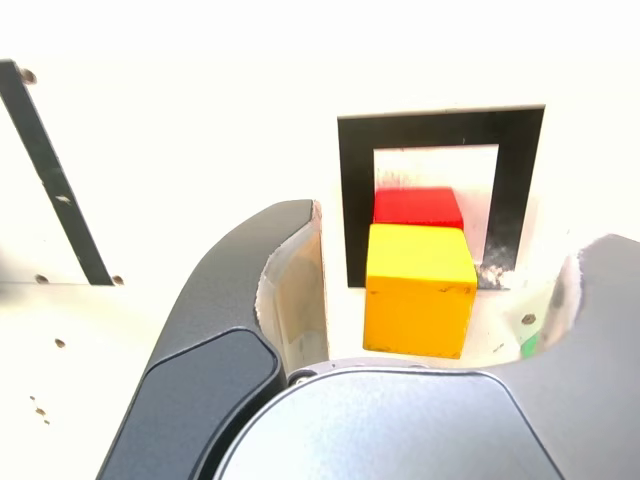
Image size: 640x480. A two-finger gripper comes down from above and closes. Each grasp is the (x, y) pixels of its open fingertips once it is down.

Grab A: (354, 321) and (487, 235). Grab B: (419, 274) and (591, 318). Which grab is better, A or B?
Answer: A

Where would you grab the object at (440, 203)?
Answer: [[343, 277], [485, 287]]

